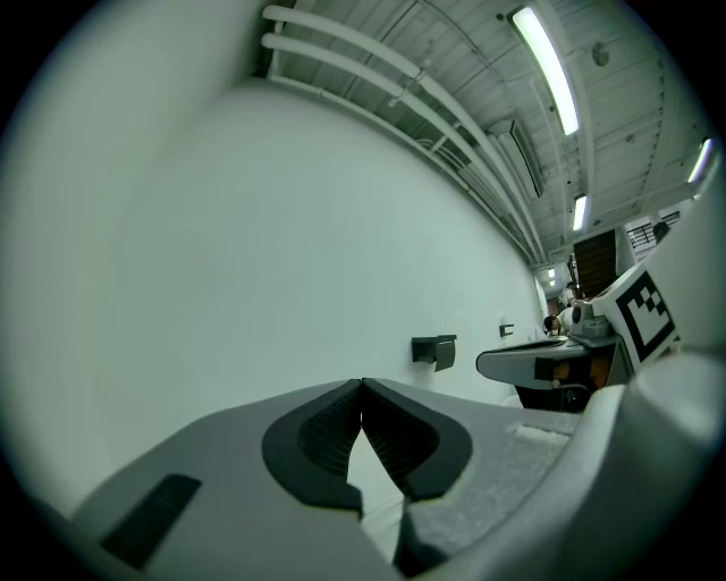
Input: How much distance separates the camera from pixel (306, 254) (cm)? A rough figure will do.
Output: Looks like 52 centimetres.
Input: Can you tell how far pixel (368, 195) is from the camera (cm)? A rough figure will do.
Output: It's roughly 73 centimetres from the lens.
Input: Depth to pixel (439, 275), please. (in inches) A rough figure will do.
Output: The camera is 34 inches from pixel (439, 275).
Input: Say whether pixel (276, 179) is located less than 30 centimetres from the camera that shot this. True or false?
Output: false
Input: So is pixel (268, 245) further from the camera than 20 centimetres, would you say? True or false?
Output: true
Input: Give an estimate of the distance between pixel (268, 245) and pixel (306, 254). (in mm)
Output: My estimate is 121 millimetres.
